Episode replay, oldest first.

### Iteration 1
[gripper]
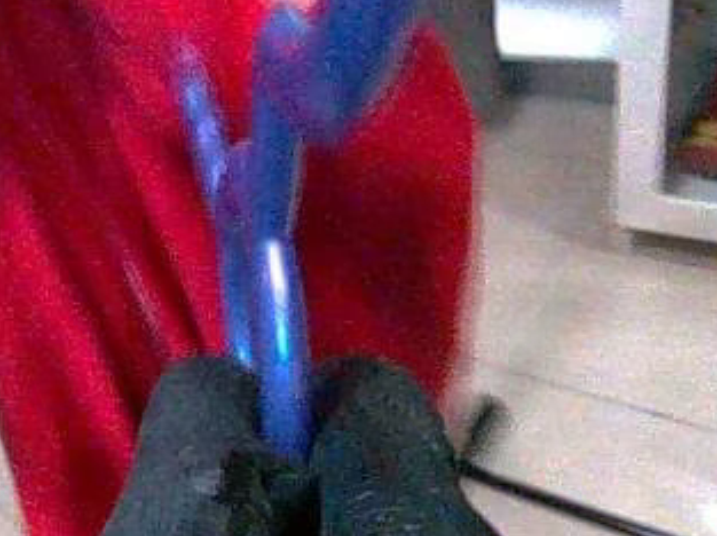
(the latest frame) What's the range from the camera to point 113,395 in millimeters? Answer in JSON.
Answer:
{"result_mm": 132}

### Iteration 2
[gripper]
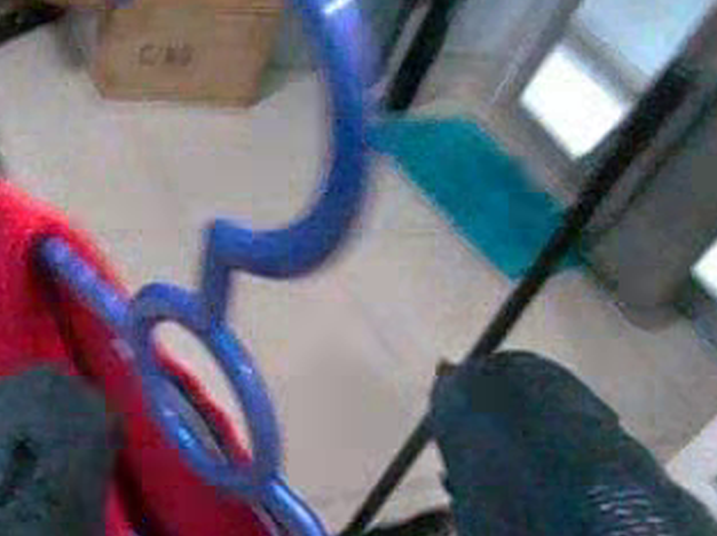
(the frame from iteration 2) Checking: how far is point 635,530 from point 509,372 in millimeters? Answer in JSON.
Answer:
{"result_mm": 27}
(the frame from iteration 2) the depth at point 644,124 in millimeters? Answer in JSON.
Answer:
{"result_mm": 801}

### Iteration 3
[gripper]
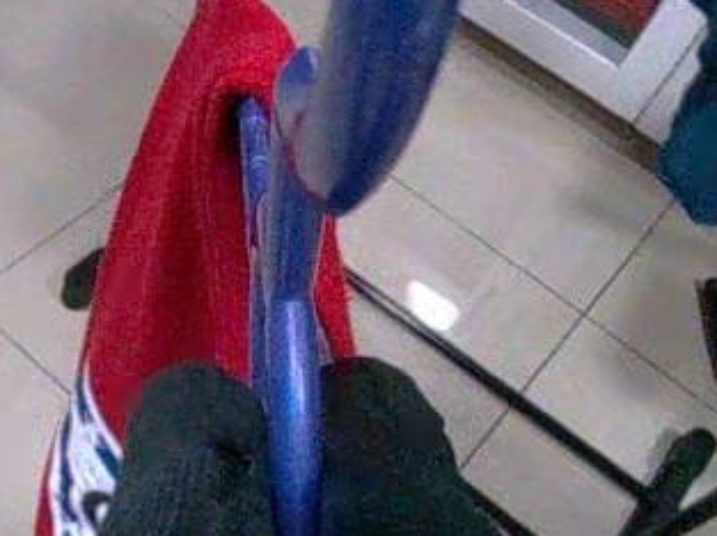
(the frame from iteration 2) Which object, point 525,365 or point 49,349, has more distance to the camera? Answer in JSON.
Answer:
{"result": "point 49,349"}
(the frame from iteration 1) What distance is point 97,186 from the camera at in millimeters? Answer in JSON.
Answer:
{"result_mm": 141}

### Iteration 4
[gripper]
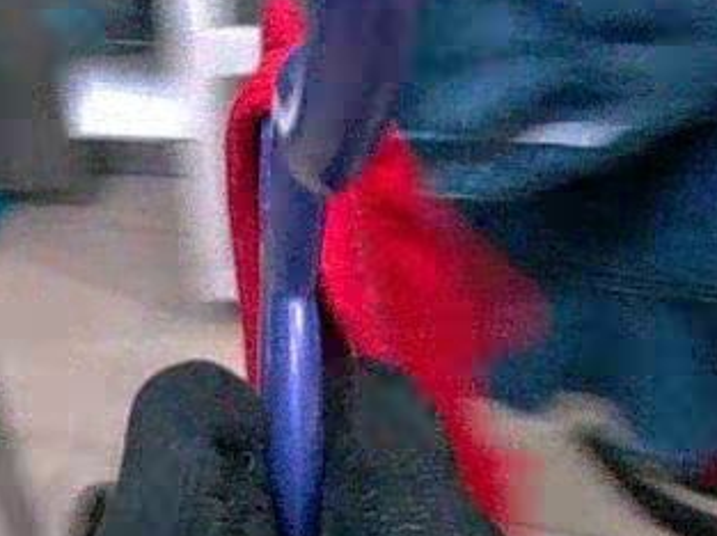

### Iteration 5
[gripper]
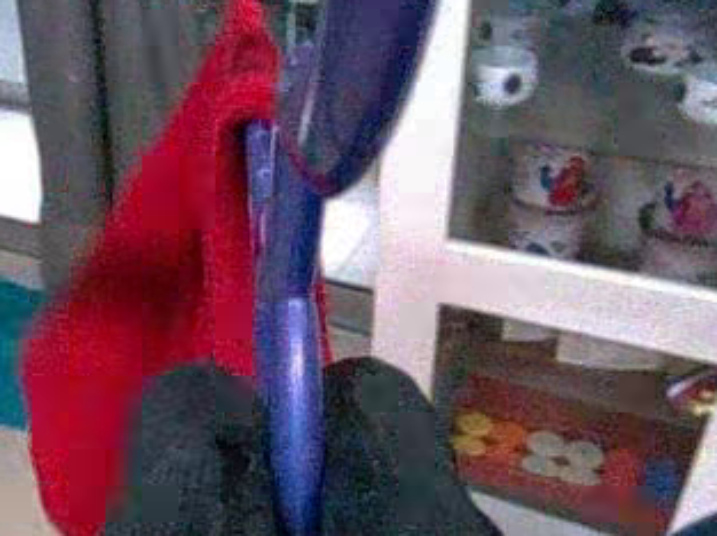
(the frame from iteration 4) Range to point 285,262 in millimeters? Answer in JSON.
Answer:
{"result_mm": 79}
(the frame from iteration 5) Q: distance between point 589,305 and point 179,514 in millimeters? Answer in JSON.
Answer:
{"result_mm": 697}
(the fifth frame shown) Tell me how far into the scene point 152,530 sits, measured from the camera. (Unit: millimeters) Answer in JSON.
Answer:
{"result_mm": 64}
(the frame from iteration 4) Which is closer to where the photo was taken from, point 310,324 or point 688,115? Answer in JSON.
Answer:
{"result": "point 310,324"}
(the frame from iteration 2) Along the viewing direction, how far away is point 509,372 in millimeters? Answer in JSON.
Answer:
{"result_mm": 94}
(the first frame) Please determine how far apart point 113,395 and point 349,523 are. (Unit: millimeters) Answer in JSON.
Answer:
{"result_mm": 75}
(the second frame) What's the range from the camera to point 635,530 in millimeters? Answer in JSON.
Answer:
{"result_mm": 69}
